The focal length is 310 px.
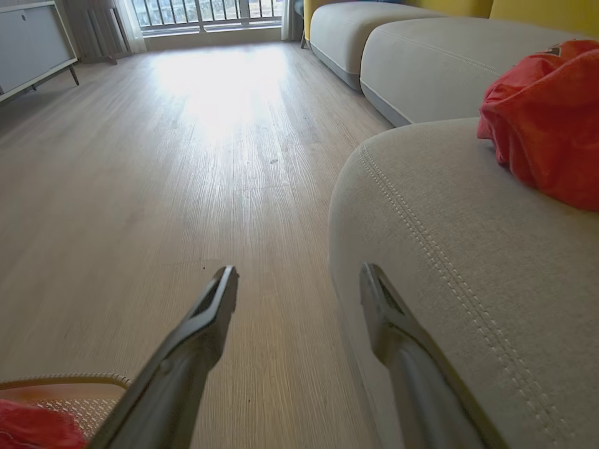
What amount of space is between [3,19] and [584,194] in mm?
2296

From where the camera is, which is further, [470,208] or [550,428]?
[470,208]

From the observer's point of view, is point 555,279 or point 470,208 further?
point 470,208

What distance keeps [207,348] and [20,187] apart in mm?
1383

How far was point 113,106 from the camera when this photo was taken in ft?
5.62

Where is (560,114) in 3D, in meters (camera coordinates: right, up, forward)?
(0.187, 0.079, 0.218)

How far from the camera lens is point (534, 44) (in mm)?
776

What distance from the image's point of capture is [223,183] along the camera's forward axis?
3.309ft

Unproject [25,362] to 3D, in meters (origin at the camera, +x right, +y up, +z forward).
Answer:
(-0.507, -0.255, 0.548)

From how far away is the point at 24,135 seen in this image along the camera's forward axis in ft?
4.74

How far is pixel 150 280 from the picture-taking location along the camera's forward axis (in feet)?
2.27

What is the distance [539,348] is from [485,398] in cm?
4.1

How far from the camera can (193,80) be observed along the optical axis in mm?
2078

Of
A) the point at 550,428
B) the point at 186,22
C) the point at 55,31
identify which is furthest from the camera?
the point at 186,22

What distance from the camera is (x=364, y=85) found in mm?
1444

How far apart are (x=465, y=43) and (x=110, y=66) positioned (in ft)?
9.49

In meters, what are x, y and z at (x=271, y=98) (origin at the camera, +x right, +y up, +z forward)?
(-0.157, 0.692, 1.685)

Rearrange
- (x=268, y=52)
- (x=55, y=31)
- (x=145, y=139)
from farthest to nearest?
(x=268, y=52), (x=55, y=31), (x=145, y=139)

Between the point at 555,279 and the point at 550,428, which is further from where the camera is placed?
the point at 555,279

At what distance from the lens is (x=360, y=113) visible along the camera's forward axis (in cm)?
143.4

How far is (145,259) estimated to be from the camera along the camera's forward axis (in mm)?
745

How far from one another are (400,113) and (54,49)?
7.066 ft

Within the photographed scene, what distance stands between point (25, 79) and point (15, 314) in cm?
160.4
